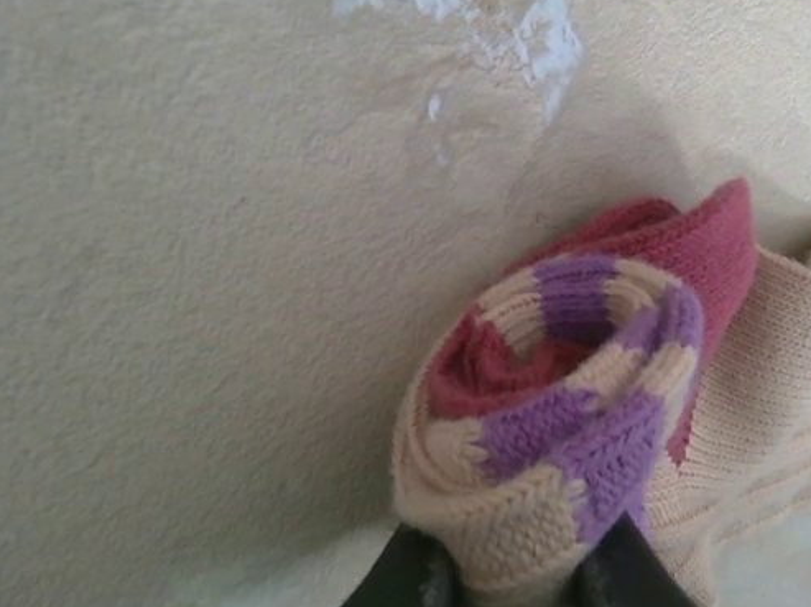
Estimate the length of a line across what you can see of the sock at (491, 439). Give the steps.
Physical size ≈ 2.9 cm
Edge pixels: (402, 409), (643, 492)
Size in the image = sqrt((643 - 402)^2 + (492 - 409)^2) = 255 px
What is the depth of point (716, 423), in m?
0.121
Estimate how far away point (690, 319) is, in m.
0.078
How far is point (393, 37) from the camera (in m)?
0.080
